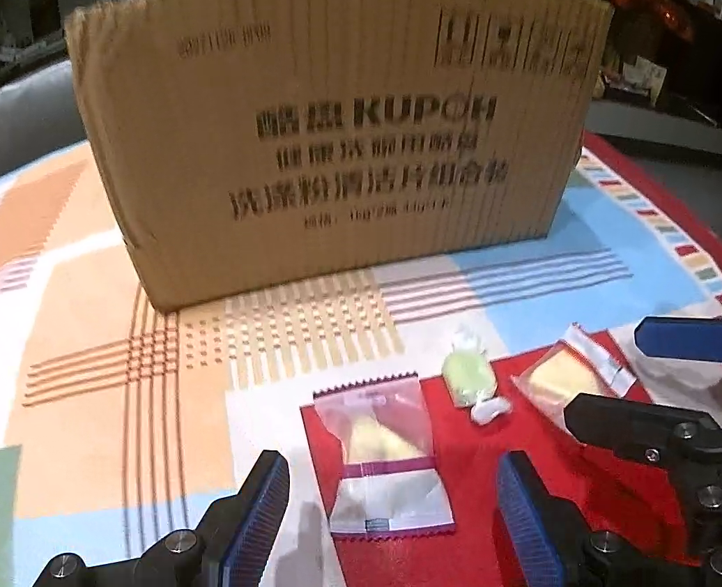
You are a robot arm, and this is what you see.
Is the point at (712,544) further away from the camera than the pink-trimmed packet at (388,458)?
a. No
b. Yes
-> a
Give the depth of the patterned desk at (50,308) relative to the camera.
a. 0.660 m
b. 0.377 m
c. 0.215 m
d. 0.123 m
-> c
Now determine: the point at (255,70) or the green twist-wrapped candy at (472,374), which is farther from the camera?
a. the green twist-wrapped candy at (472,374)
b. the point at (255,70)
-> a
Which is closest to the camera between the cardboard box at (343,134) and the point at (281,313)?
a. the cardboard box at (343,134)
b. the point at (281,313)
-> a
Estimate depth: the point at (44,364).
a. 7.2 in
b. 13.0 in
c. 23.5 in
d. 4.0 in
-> a
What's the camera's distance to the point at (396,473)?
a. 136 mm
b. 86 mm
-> a
